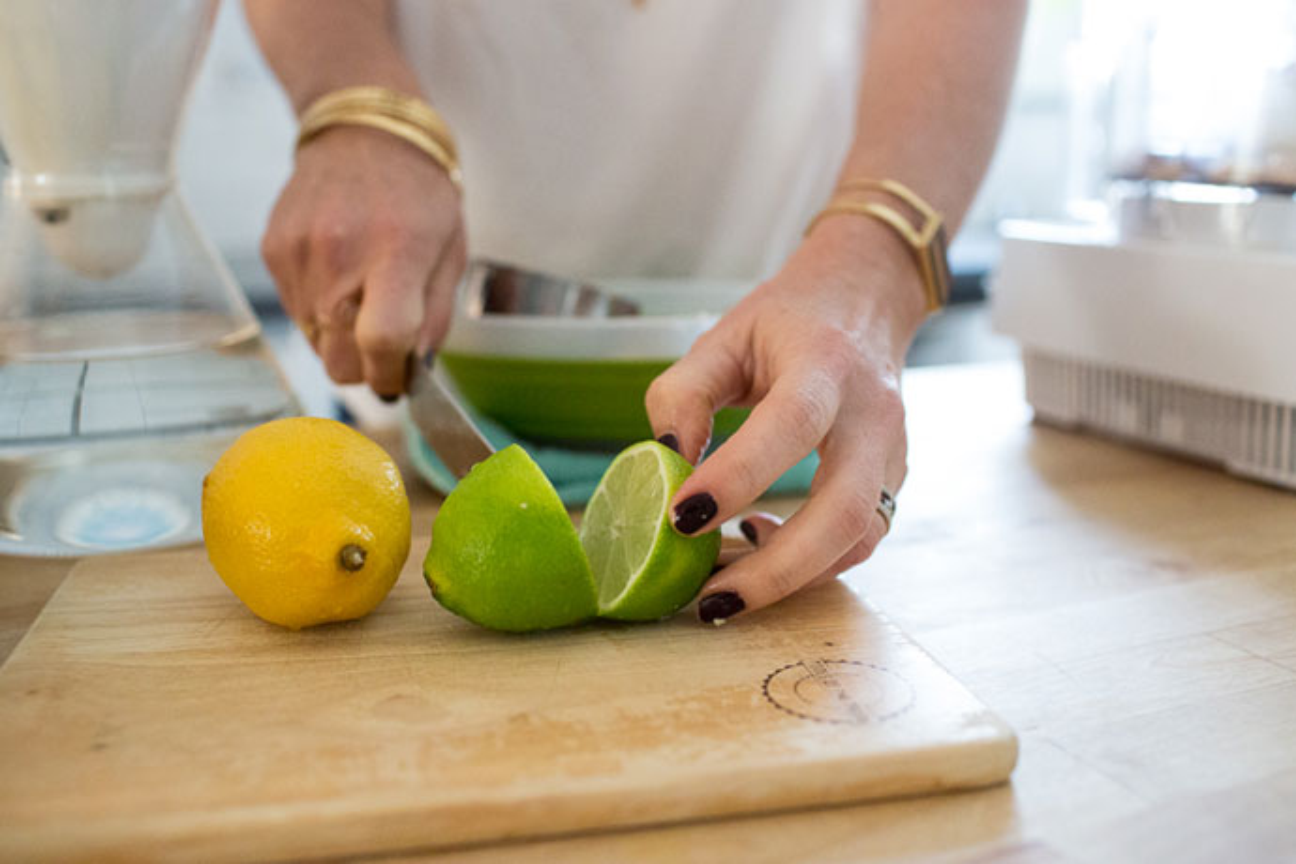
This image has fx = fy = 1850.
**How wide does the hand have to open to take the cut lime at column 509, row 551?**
2 inches

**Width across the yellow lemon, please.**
3 inches

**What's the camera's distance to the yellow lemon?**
24 inches

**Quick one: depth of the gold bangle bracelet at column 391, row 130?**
30 inches

